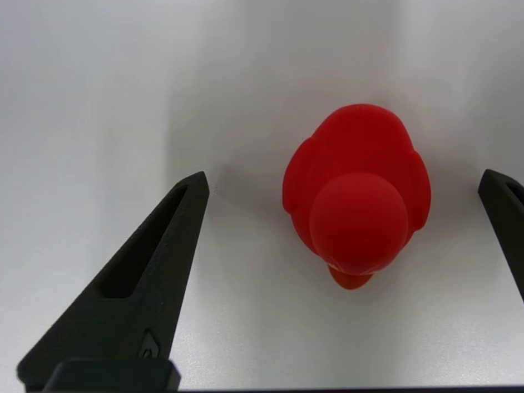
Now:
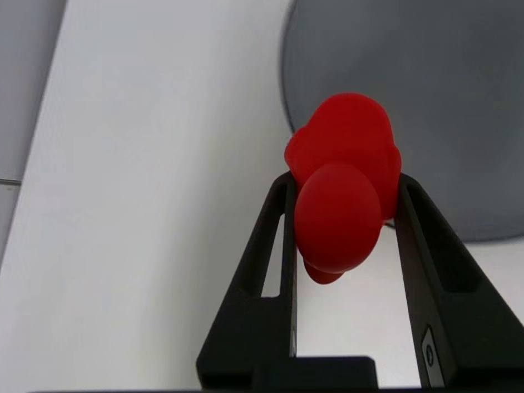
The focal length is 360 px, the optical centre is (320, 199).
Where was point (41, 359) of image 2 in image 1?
out of view
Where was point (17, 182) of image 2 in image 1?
out of view
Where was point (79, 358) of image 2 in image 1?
out of view
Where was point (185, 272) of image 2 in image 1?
out of view
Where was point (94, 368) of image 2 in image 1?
out of view
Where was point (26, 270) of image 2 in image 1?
out of view
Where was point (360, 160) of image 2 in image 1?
on the gripper
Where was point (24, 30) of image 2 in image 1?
out of view
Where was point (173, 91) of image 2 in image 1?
out of view
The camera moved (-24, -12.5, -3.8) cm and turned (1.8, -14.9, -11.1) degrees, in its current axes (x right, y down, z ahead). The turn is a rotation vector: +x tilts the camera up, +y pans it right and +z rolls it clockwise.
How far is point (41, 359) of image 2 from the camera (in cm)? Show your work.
In image 1: out of view, so can't triangulate
Depth by eye ~ 30.1 cm
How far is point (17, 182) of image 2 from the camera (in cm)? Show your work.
In image 1: out of view, so can't triangulate
Depth by eye ~ 32.4 cm
